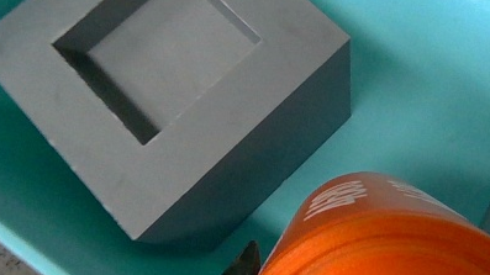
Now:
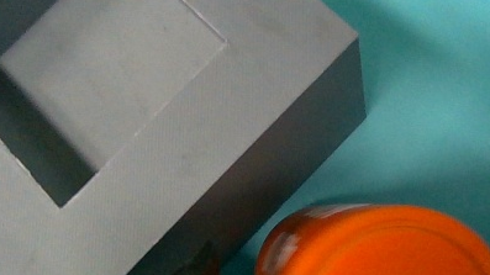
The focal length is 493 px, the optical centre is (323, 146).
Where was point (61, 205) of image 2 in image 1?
[143, 144]
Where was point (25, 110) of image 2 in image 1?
[110, 86]
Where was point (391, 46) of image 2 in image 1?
[371, 63]
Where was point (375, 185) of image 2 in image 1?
[357, 167]
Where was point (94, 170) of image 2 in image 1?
[160, 128]
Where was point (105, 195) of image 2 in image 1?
[175, 137]
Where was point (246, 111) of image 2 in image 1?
[274, 84]
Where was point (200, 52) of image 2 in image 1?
[238, 50]
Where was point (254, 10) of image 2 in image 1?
[281, 20]
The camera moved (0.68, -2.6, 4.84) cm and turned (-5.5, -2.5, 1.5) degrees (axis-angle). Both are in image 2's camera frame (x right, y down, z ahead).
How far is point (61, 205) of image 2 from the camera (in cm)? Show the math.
Match in image 1: (143, 144)
Lens distortion: small
Without the rotation = (143, 144) rotated by (5.5, 2.5, -1.5) degrees = (166, 101)
Parallax in x = 166 - 61 = 105 px
Pixels from centre = 166 - 323 = -157 px
Depth = (focal length · move right - pixels from centre · move ahead) / parallax = (493 · 0.68 - (-157) · 4.84) / 105 = (335.24 - (-759.88)) / 105 = 1095.12 / 105 = 10.4 cm
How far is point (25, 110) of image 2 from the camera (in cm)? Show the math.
Match in image 1: (110, 86)
Lens distortion: small
Without the rotation = (110, 86) rotated by (5.5, 2.5, -1.5) degrees = (130, 44)
Parallax in x = 130 - 25 = 105 px
Pixels from centre = 130 - 323 = -193 px
Depth = (focal length · move right - pixels from centre · move ahead) / parallax = (493 · 0.68 - (-193) · 4.84) / 105 = (335.24 - (-934.12)) / 105 = 1269.36 / 105 = 12.1 cm
